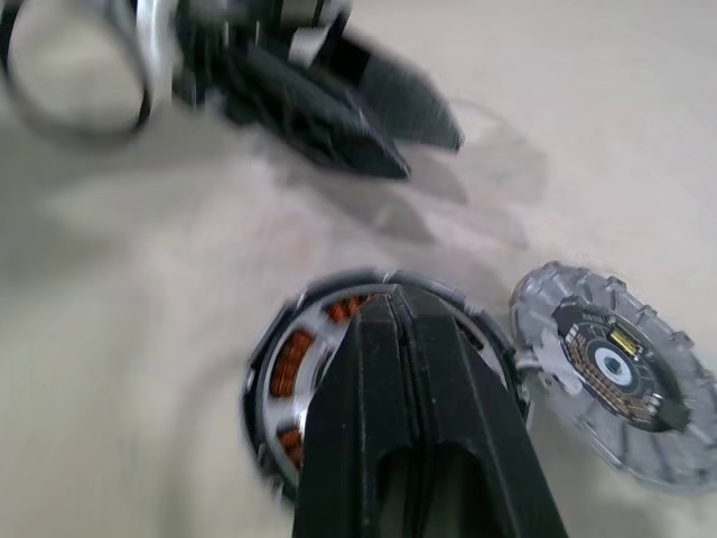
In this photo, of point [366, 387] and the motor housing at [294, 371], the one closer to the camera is point [366, 387].
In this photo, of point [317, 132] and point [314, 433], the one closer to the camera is point [314, 433].
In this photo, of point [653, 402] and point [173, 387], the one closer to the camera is point [653, 402].
